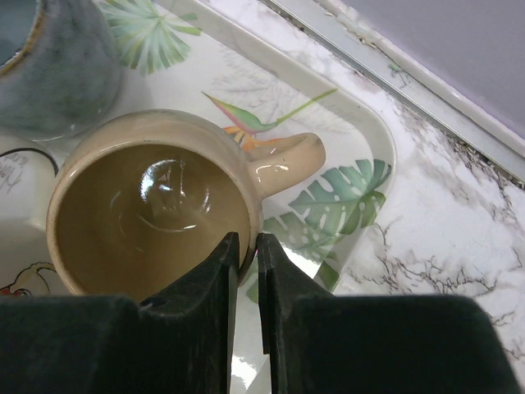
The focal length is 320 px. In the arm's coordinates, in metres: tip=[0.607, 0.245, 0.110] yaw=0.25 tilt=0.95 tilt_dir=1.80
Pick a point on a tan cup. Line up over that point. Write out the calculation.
Tan cup: at (156, 186)
Spot straight below the gripper: (249, 238)
Gap right in the image ≈ -0.049 m
Gap up in the image ≈ 0.027 m
Image right, in the arm's axes = (cos(yaw), sin(yaw)) = (cos(0.25), sin(0.25)) = (0.969, 0.247)
Image up, in the arm's axes = (-sin(yaw), cos(yaw)) = (-0.247, 0.969)
Move = gap right × image right + gap up × image up = -0.049 × (0.969, 0.247) + 0.027 × (-0.247, 0.969) = (-0.054, 0.014) m
Goal = tip + move = (0.607, 0.245) + (-0.054, 0.014) = (0.553, 0.259) m
Distance to move = √((-0.054)² + 0.014²) = 0.056 m
Lined up before moving (within 0.02 m)? 0.056 ≥ 0.02, so no
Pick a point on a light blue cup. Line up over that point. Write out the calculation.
Light blue cup: at (59, 57)
Spot straight below the gripper: (249, 238)
Gap right in the image ≈ -0.089 m
Gap up in the image ≈ 0.085 m
Image right, in the arm's axes = (cos(yaw), sin(yaw)) = (cos(0.25), sin(0.25)) = (0.969, 0.247)
Image up, in the arm's axes = (-sin(yaw), cos(yaw)) = (-0.247, 0.969)
Move = gap right × image right + gap up × image up = -0.089 × (0.969, 0.247) + 0.085 × (-0.247, 0.969) = (-0.107, 0.060) m
Goal = tip + move = (0.607, 0.245) + (-0.107, 0.060) = (0.500, 0.305) m
Distance to move = √((-0.107)² + 0.060²) = 0.123 m
Lined up before moving (within 0.02 m)? 0.123 ≥ 0.02, so no
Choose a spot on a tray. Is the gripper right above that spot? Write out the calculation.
Tray: at (192, 61)
Spot straight below the gripper: (249, 238)
Gap right in the image ≈ -0.040 m
Gap up in the image ≈ 0.122 m
Image right, in the arm's axes = (cos(yaw), sin(yaw)) = (cos(0.25), sin(0.25)) = (0.969, 0.247)
Image up, in the arm's axes = (-sin(yaw), cos(yaw)) = (-0.247, 0.969)
Move = gap right × image right + gap up × image up = -0.040 × (0.969, 0.247) + 0.122 × (-0.247, 0.969) = (-0.069, 0.108) m
Goal = tip + move = (0.607, 0.245) + (-0.069, 0.108) = (0.538, 0.353) m
Distance to move = √((-0.069)² + 0.108²) = 0.128 m
Lined up (within 0.02 m)? 0.128 ≥ 0.02, so no
